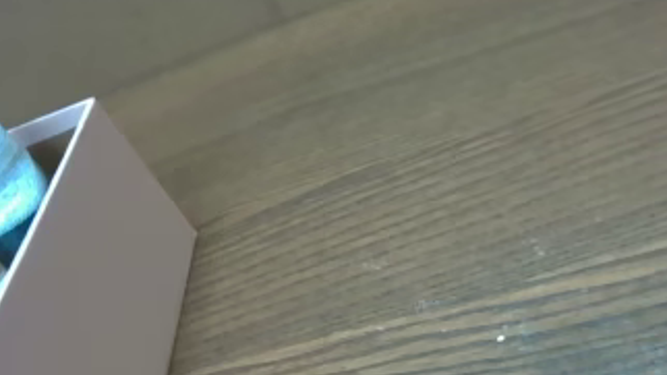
Give the 3D distance separating the box seen at <67, 326> and point <259, 79>. Roughly is fine. Approx. 313 mm.
Depth-wise, the box seen at <67, 326> or point <496, 50>: which comes first? The box seen at <67, 326>.
How far from the camera would you say point <90, 328> is? Roughly is fine. Approx. 291 mm.
How far does the camera sit from point <75, 272>? Roughly is fine. Approx. 295 mm.
How far back from the lens is point <268, 336>? Roughly is fine. Approx. 329 mm.
Is point <259, 79> farther from the camera than point <659, 102>, or is it the other way around? Point <259, 79>.
I need to know if point <510, 322> is closer than 700 mm to the camera. Yes.
